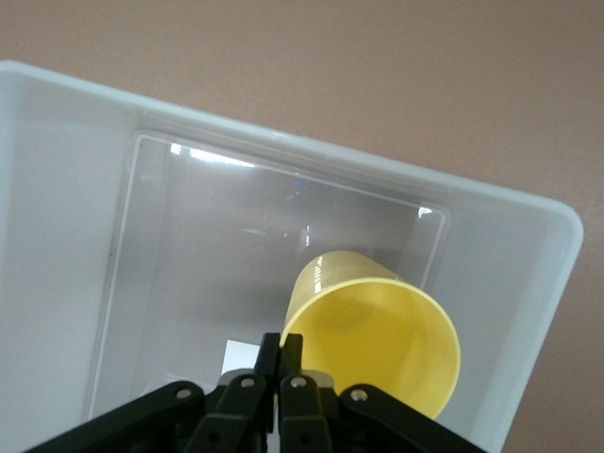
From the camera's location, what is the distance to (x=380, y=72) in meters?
0.23

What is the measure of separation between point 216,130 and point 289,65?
0.338 ft

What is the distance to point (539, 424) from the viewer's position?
270 millimetres

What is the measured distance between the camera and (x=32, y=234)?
179mm

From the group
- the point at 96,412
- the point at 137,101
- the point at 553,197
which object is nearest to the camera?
the point at 137,101

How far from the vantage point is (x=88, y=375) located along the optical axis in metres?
0.27

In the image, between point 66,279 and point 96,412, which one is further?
point 96,412

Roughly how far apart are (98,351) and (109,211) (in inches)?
4.14

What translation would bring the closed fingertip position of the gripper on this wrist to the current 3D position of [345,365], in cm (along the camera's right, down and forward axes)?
(3.4, 1.5, 4.4)

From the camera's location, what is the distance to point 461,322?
21.2 centimetres

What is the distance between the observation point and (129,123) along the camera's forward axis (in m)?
0.23

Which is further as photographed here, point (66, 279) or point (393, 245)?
point (393, 245)

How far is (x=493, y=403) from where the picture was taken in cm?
16.6

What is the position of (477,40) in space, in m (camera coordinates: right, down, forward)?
(0.110, -0.122, 0.232)

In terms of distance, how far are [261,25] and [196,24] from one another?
0.04m

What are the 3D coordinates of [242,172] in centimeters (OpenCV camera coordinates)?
(-4.2, -3.9, 24.5)

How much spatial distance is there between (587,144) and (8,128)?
32.3 centimetres

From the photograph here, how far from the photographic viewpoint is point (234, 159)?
9.59 inches

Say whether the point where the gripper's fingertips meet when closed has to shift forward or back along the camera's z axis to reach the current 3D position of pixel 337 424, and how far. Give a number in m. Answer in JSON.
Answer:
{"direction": "back", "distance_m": 0.056}

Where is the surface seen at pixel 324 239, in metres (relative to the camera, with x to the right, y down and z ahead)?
(0.013, 0.006, 0.251)

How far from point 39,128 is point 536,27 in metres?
0.29

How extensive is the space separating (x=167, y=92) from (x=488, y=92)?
20.9 cm

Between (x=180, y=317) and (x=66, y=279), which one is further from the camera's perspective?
(x=180, y=317)

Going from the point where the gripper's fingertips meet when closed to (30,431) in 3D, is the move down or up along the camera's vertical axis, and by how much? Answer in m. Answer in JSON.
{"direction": "down", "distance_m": 0.058}

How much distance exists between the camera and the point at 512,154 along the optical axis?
242 millimetres

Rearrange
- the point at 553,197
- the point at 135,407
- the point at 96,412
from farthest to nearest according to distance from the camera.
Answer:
1. the point at 96,412
2. the point at 553,197
3. the point at 135,407

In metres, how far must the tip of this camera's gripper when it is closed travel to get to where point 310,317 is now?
0.07
